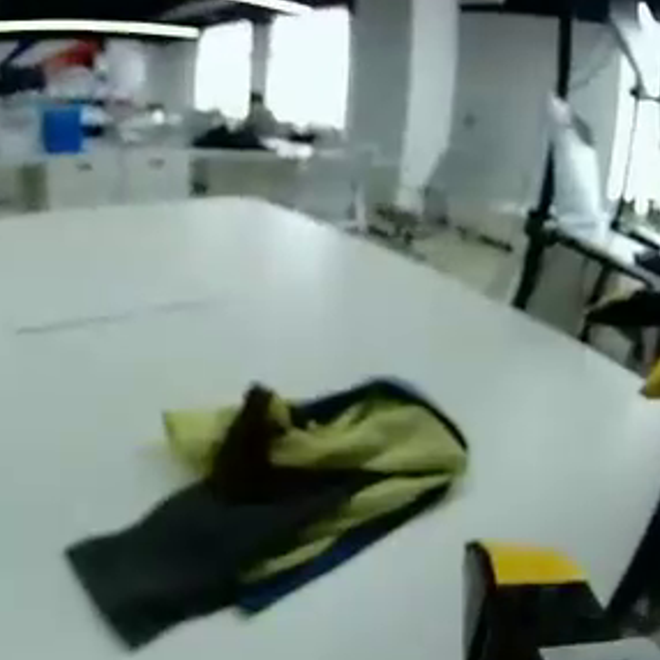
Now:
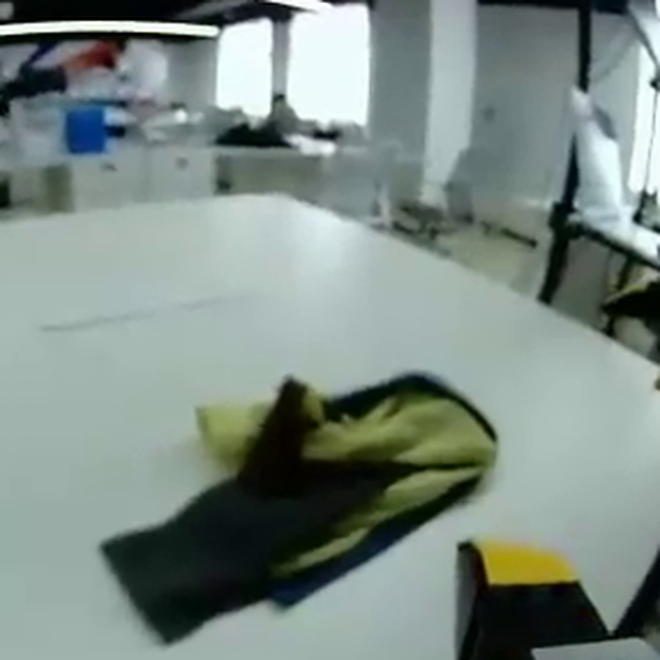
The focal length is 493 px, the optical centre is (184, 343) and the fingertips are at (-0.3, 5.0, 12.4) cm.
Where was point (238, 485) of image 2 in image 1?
[205, 490]
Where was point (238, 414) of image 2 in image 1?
[205, 419]
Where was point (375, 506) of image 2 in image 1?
[341, 513]
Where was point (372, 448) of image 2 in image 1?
[340, 455]
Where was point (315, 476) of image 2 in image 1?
[282, 482]
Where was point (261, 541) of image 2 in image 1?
[227, 547]
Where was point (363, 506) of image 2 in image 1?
[330, 513]
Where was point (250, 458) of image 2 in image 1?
[217, 463]
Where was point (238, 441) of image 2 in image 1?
[205, 447]
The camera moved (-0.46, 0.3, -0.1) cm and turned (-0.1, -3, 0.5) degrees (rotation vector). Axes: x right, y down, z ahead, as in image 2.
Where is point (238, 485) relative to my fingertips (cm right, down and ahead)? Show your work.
Same point in image 1: (205, 490)
Lens distortion: small
With the camera's turn undone = (205, 490) rotated by (0.1, 3, -0.5) degrees = (232, 489)
Disparity in x = 232 − 238 = -6 px, too small to triangulate
Estimated depth ≈ 31.6 cm
Right of the camera ≈ 3.6 cm
Down from the camera ≈ 9.4 cm
From the fingertips = (right, down, depth) − fingertips = (3.6, 9.4, 31.6) − (-0.3, 5.0, 12.4) = (3.9, 4.4, 19.2) cm
Between the fingers? no
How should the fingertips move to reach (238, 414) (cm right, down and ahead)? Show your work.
Same point in image 1: (205, 419)
Lens distortion: small
With the camera's turn undone = (205, 419) rotated by (0.1, 3, -0.5) degrees = (232, 418)
Disparity in x = 232 − 238 = -6 px, too small to triangulate
Estimated depth ≈ 37.1 cm
Right of the camera = (x − centre x) × depth / focal length = (238 − 184) × 37.1 / 493 = 4.1 cm
Down from the camera = (y − centre y) × depth / focal length = (414 − 343) × 37.1 / 493 = 5.3 cm
From the fingertips = (right, down, depth) − fingertips = (4.1, 5.3, 37.1) − (-0.3, 5.0, 12.4) = (4.4, 0.3, 24.7) cm
Between the fingers? no
